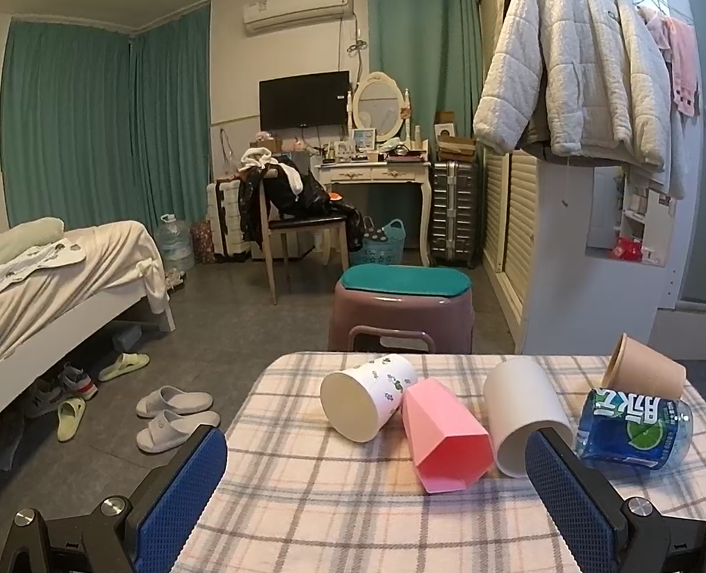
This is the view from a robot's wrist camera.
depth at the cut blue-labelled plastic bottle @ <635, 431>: 22 cm
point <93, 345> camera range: 153 cm
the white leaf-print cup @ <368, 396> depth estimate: 30 cm
